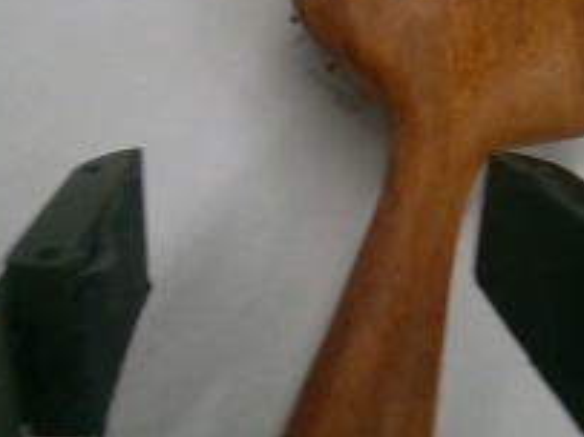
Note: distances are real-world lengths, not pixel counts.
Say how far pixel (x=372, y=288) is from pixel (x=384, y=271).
0.008 metres
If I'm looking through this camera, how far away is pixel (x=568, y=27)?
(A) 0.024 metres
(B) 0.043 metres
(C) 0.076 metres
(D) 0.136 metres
(D)
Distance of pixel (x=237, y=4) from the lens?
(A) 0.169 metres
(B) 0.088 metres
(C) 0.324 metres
(A)
